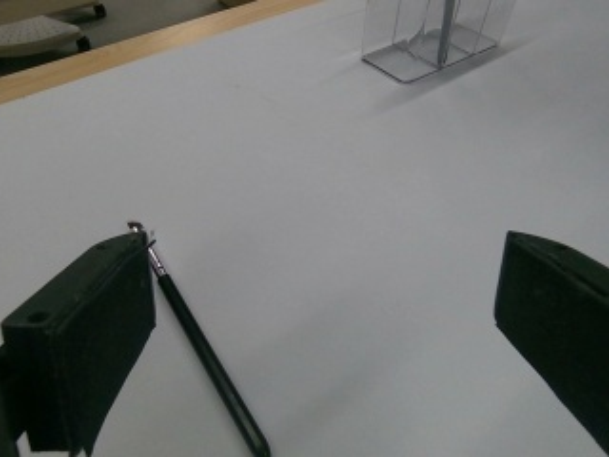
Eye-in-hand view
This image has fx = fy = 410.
point x=522, y=141 depth beyond point x=286, y=240:
0.063 m
z offset point x=0, y=198 from point x=263, y=408:
0.078 m
lens-to-point x=358, y=246 distance:
0.234 m
